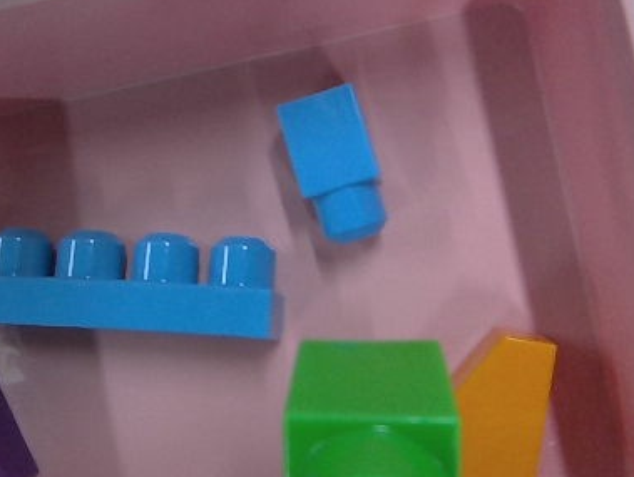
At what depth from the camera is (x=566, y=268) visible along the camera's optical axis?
317 millimetres

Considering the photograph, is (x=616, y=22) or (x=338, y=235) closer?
(x=616, y=22)

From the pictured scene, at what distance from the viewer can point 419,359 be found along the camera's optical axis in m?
0.164

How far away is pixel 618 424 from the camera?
0.313 m

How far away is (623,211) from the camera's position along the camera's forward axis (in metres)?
0.259

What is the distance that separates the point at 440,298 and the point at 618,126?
10.7cm

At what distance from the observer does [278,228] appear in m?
0.331

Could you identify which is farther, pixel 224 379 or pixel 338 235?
pixel 224 379

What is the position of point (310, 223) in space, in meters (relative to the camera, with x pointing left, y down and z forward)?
(0.003, -0.006, 0.330)

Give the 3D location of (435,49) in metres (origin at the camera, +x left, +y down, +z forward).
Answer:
(-0.050, -0.080, 0.324)

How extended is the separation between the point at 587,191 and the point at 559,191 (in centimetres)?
2.3

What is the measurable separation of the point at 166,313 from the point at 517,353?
0.134 metres

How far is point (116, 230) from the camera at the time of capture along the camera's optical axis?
1.117ft

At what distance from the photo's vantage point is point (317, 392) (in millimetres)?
150

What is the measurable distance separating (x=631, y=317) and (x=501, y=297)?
0.185 ft

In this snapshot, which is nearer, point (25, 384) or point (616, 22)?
point (616, 22)

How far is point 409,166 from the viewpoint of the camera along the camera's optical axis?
32.5 centimetres

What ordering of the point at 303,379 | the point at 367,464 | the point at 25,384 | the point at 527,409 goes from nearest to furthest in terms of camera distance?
the point at 367,464 → the point at 303,379 → the point at 527,409 → the point at 25,384

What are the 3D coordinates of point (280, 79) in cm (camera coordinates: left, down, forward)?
(1.6, -6.9, 33.2)

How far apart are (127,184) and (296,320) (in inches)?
3.76

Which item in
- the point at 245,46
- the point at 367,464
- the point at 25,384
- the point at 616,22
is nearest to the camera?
the point at 367,464

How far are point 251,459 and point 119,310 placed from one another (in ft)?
0.280

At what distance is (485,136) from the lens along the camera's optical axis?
0.321m
